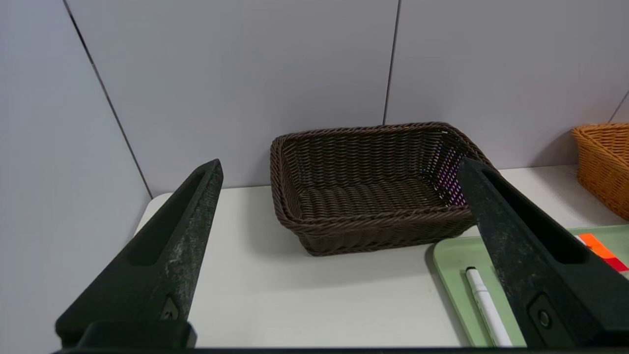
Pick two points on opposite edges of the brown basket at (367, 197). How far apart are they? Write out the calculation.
Real span: about 18.8 cm
Edge pixels: (376, 126), (387, 248)
Span in the image = sqrt((387 - 376)^2 + (248 - 126)^2) = 122 px
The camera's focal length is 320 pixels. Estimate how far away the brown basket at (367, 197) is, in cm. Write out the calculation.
Distance = focal length * real span / span in the image = 320 * 18.8 / 122 = 49.3 cm
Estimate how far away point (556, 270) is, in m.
0.07
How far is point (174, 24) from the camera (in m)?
0.40
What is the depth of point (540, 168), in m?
0.59
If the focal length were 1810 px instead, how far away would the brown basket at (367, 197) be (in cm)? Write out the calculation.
Distance = focal length * real span / span in the image = 1810 * 18.8 / 122 = 278.9 cm
